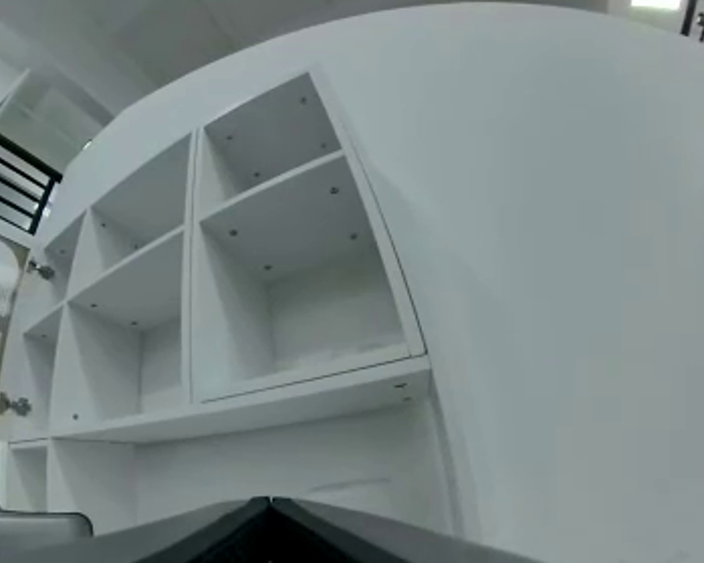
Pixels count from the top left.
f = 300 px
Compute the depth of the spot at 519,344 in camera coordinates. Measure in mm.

About 460mm.

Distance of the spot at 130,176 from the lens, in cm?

About 62.1cm.

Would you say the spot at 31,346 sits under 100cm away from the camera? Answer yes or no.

Yes.

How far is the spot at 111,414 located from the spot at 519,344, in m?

About 0.806m.

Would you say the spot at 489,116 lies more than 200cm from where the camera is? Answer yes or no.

No.

